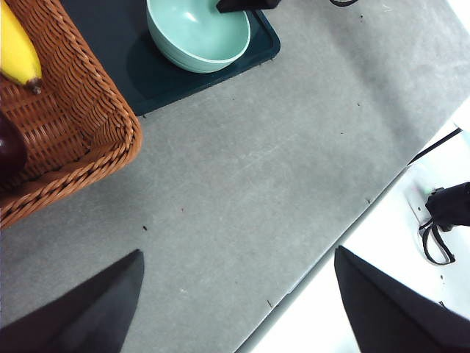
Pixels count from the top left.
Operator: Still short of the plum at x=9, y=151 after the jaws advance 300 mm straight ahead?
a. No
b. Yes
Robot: a
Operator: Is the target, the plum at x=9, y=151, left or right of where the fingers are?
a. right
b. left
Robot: b
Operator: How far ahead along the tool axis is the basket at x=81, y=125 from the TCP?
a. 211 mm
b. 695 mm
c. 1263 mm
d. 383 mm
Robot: a
